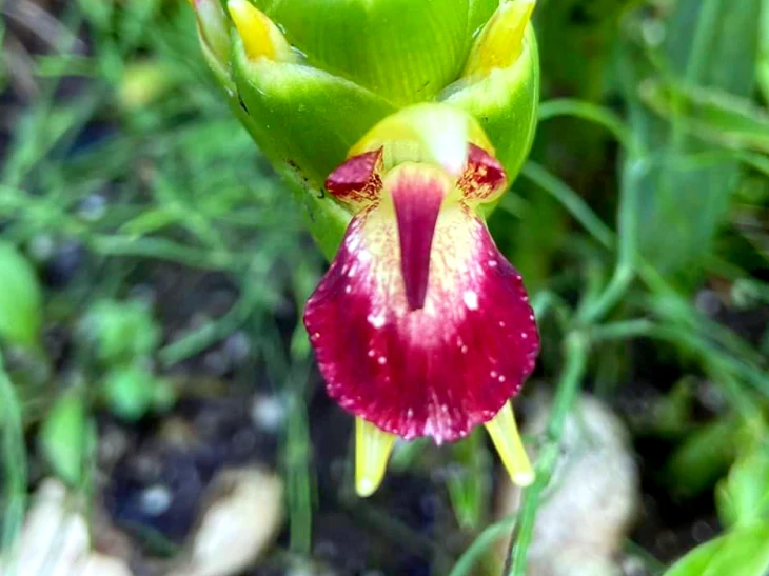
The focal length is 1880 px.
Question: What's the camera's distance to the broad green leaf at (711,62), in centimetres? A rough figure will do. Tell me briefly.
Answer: 44 cm from the camera.

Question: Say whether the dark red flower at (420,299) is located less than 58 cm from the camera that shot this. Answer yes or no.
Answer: yes

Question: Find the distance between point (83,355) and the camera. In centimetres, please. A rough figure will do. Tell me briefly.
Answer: Point (83,355) sits about 48 cm away.

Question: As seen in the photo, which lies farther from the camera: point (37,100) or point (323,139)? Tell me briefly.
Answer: Point (37,100), I'd say.

